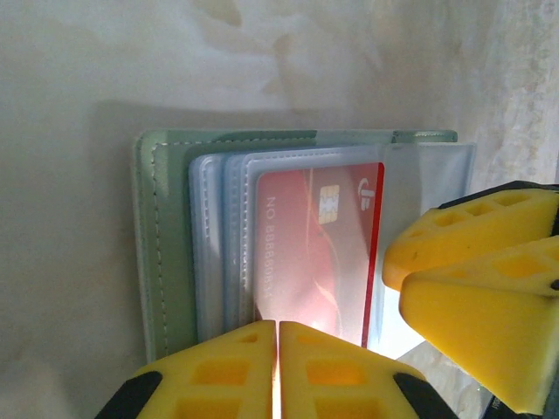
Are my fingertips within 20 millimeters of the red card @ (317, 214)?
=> No
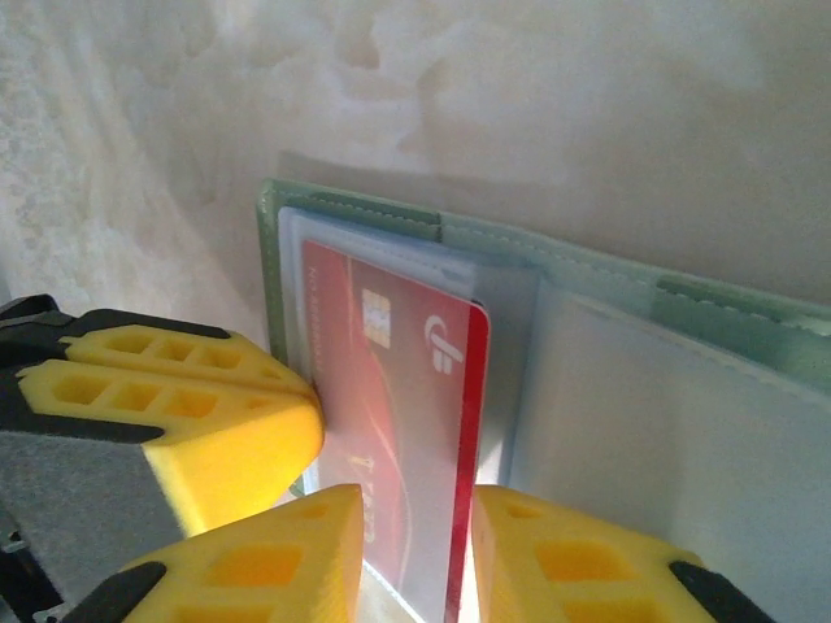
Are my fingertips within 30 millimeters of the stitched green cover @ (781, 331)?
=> No
